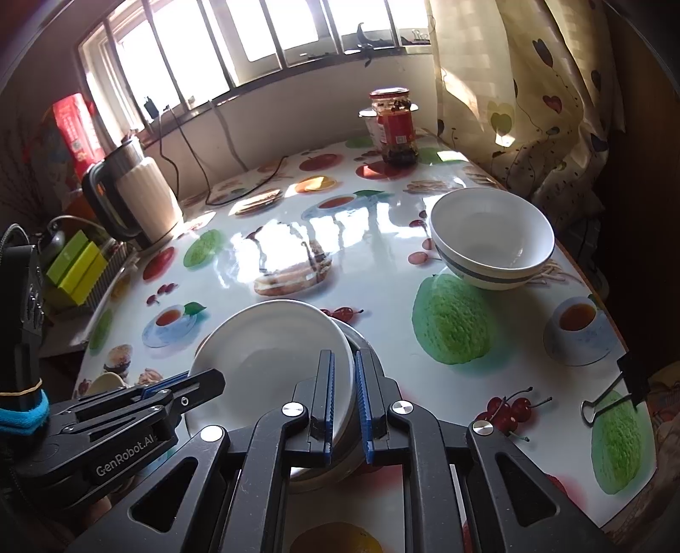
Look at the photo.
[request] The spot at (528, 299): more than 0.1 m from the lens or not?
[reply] Yes
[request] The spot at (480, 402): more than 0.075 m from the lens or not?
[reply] Yes
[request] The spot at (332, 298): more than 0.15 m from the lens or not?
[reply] Yes
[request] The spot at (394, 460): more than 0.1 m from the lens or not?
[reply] No
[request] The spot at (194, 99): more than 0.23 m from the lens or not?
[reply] Yes
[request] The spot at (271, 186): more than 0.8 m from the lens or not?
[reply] No
